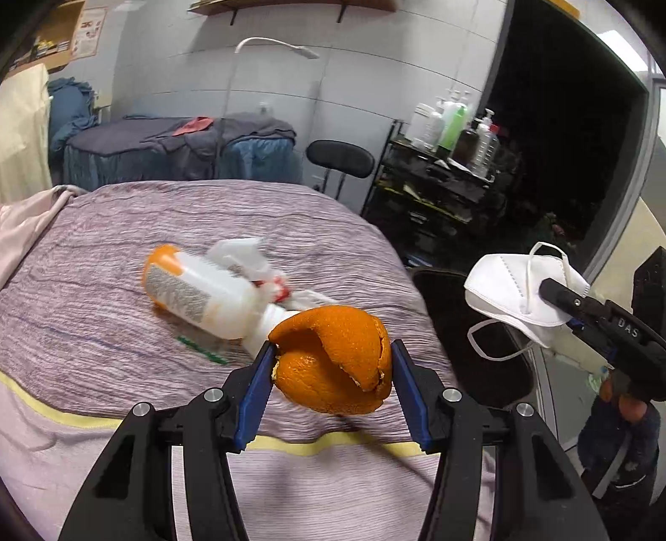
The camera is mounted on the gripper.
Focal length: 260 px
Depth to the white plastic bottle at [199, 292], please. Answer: 205 millimeters
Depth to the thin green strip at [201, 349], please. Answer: 228 millimeters
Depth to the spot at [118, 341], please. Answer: 174 millimeters
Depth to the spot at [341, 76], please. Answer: 997 millimeters
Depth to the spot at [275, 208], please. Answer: 388 millimeters
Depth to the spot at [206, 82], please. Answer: 1178 millimeters
